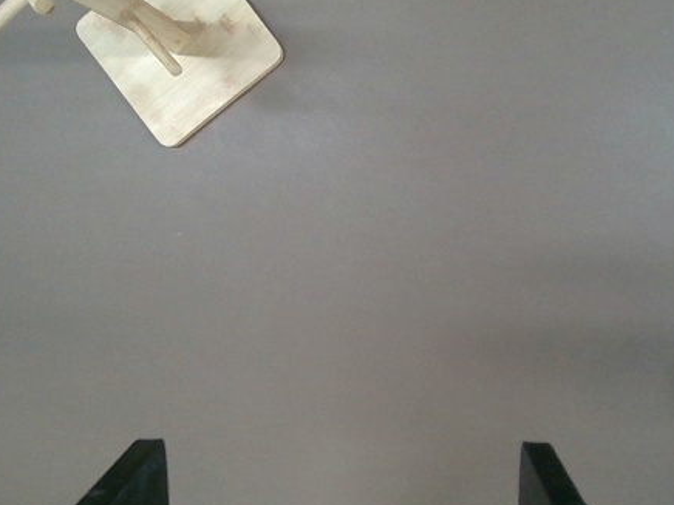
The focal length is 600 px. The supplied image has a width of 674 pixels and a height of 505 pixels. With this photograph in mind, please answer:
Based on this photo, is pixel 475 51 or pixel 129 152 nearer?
pixel 475 51

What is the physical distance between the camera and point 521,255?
0.60 m

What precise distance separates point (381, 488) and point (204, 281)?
29.6 centimetres

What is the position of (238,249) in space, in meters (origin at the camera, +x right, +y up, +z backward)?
(-0.103, 0.003, -0.645)

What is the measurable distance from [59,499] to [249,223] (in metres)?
0.39

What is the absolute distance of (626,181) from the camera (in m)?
0.58

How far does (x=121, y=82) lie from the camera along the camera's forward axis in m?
0.64

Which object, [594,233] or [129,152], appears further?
[129,152]

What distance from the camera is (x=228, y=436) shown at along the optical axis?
671 millimetres

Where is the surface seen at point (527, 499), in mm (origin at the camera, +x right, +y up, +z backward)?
(46, -59, -140)

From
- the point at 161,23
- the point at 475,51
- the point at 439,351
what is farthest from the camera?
the point at 439,351

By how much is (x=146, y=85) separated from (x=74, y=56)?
85 mm

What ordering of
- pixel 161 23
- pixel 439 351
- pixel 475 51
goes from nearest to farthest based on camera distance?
pixel 161 23 → pixel 475 51 → pixel 439 351

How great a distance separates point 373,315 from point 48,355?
0.37m

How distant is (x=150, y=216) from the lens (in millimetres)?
655

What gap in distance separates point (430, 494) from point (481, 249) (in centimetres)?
27.4

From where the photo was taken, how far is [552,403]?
2.025 feet

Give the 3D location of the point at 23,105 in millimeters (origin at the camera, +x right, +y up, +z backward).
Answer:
(-333, 157, -661)

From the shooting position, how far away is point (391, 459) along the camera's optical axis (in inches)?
25.52

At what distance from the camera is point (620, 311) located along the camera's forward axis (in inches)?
23.53

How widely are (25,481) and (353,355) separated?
0.41 meters

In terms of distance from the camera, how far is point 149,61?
0.63 meters

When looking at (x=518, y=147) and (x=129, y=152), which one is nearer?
(x=518, y=147)
